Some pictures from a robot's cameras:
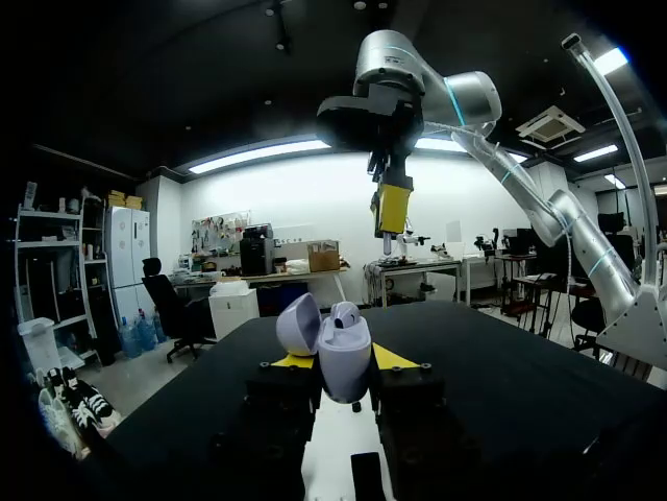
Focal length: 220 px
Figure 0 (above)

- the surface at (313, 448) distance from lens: 0.16 m
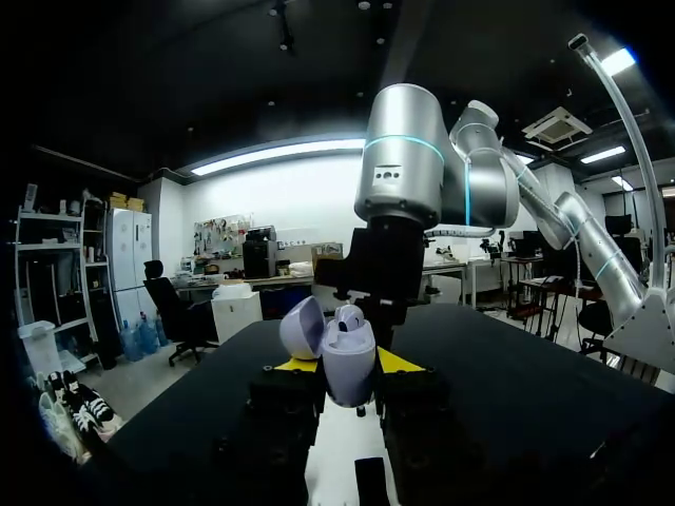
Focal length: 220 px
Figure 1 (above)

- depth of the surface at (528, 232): 3.05 m
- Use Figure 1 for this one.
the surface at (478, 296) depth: 3.21 m
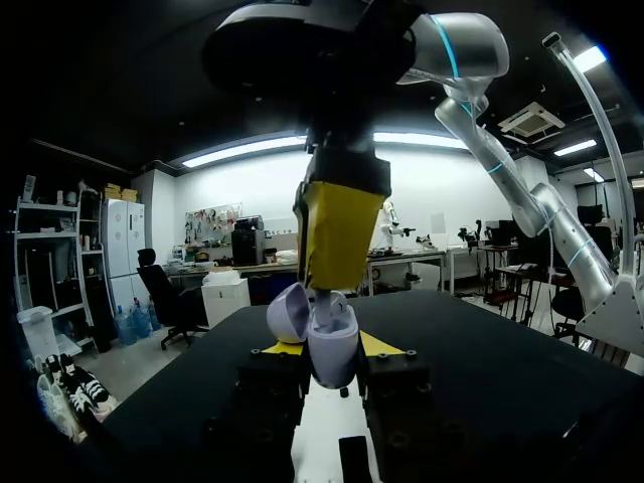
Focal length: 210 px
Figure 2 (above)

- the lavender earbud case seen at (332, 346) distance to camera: 0.08 m
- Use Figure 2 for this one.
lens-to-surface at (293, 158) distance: 3.12 m
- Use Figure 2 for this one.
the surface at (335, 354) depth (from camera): 0.08 m
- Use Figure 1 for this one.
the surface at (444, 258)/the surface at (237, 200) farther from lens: the surface at (237, 200)
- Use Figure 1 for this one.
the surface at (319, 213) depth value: 3.10 m
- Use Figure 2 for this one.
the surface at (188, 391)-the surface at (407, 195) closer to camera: the surface at (188, 391)
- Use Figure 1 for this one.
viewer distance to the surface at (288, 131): 2.68 m
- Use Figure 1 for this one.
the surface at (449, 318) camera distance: 0.55 m
